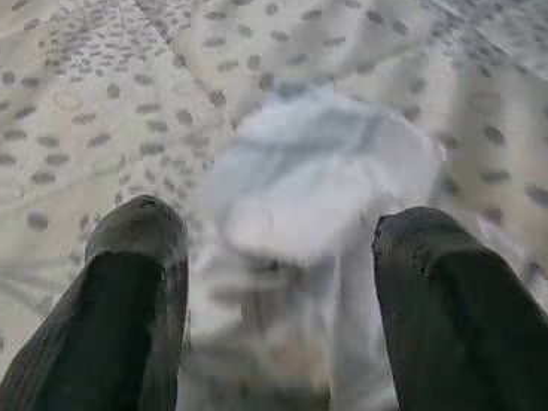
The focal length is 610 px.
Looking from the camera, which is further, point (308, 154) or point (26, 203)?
point (26, 203)

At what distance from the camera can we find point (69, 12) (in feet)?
0.823

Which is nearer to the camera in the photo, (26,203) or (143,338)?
(143,338)

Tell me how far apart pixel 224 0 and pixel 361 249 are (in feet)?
0.509

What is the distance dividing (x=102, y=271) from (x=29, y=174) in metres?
0.133

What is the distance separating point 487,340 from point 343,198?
64 millimetres

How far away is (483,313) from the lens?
2.71 inches

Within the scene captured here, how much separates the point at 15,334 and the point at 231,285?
6.1 cm

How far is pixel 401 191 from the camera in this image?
0.131 m

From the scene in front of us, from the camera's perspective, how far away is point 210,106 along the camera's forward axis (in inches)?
8.04

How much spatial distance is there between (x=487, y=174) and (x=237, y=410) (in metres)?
0.097

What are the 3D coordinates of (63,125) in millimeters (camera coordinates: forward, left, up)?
(205, 73, 27)

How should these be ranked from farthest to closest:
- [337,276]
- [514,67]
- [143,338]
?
[514,67]
[337,276]
[143,338]

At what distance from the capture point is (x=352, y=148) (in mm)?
137

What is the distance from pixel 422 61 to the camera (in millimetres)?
210

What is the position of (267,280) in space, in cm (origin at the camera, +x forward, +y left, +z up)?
(13.6, 0.2, -1.7)

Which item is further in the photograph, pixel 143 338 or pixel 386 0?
pixel 386 0

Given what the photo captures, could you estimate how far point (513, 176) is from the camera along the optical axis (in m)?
0.175

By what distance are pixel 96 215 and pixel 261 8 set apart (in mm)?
112

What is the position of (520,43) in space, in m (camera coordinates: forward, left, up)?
(0.211, -0.084, 0.055)

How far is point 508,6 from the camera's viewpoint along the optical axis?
22.6 centimetres

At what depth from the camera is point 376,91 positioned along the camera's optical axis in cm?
20.2

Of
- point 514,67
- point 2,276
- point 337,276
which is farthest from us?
point 514,67
